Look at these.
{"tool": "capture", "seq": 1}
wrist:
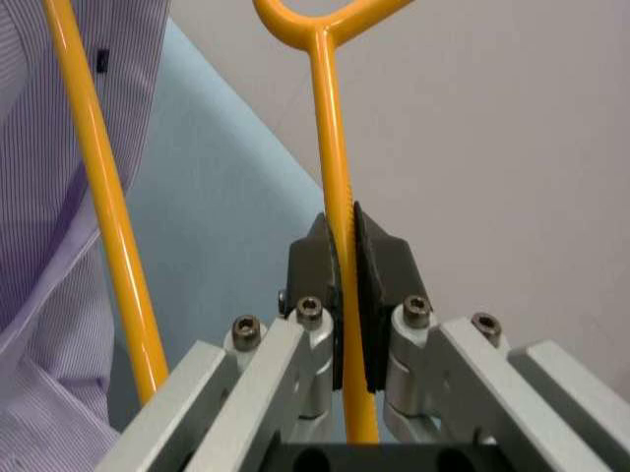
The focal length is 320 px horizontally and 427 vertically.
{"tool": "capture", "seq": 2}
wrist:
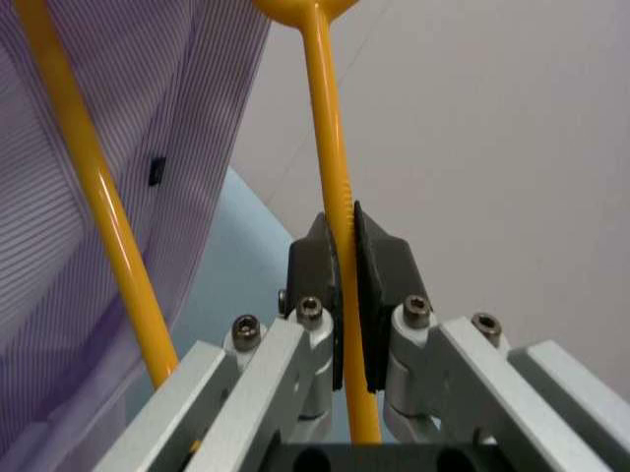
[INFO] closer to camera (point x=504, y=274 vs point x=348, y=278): point x=348, y=278
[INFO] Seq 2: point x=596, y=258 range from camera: 50.2cm
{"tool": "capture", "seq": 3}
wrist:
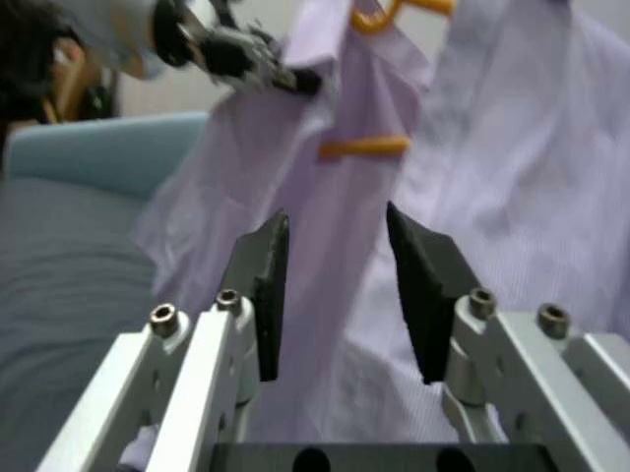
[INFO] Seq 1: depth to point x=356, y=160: 58.8cm
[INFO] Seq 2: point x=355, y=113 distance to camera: 56.2cm
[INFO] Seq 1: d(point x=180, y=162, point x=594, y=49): 67.3cm
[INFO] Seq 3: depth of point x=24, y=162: 103.0cm
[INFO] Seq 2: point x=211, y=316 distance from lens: 51.6cm
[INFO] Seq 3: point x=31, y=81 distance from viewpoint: 106.7cm
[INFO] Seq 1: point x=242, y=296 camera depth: 53.9cm
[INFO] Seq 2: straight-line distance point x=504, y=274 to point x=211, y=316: 48.6cm
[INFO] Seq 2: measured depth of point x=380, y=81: 55.0cm
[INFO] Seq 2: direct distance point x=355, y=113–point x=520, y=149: 27.4cm
